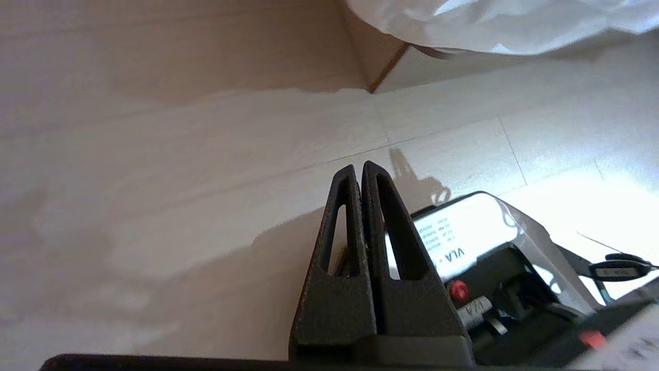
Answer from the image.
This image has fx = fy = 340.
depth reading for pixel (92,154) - 60.9 cm
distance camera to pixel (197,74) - 69.0 cm
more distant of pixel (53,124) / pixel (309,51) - Pixel (309,51)
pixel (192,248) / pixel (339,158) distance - 35.6 cm
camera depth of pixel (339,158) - 74.9 cm
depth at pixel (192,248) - 63.2 cm
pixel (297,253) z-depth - 68.5 cm
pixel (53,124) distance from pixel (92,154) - 8.5 cm
